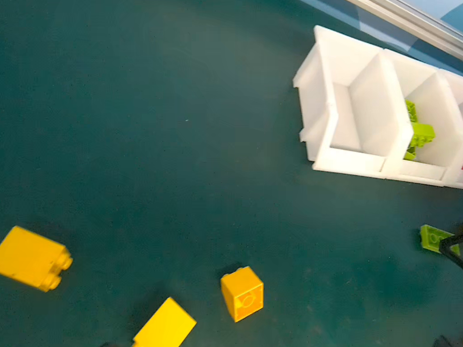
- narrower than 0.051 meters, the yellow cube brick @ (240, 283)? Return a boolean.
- true
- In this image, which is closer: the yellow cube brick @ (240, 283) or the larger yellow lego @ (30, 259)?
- the larger yellow lego
